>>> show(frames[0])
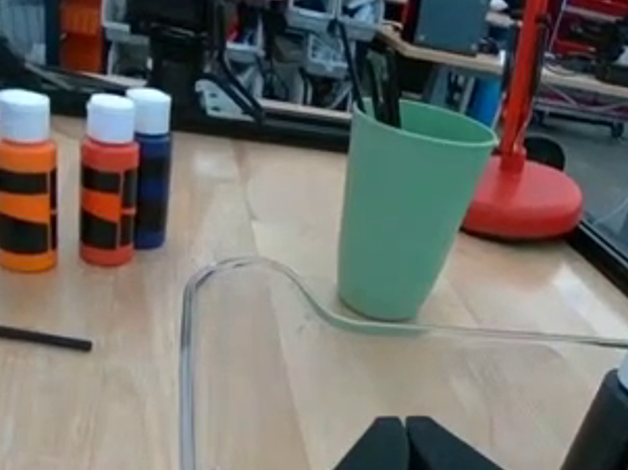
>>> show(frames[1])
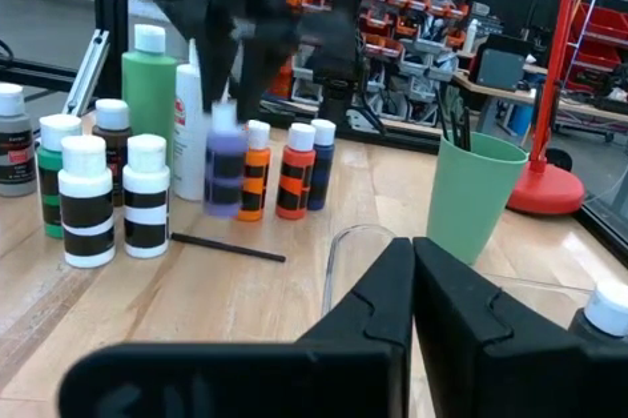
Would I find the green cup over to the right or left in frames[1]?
right
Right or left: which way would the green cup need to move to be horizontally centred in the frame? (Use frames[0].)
left
